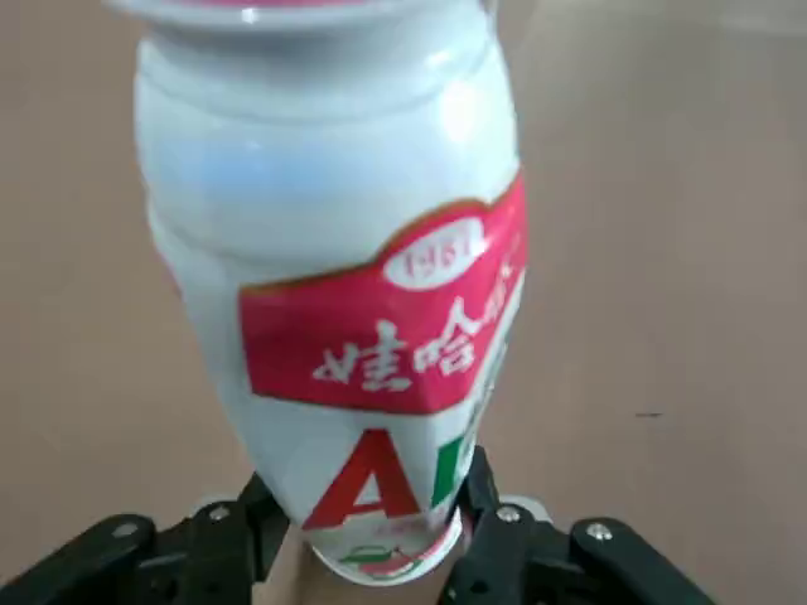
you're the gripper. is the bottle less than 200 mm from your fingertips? yes
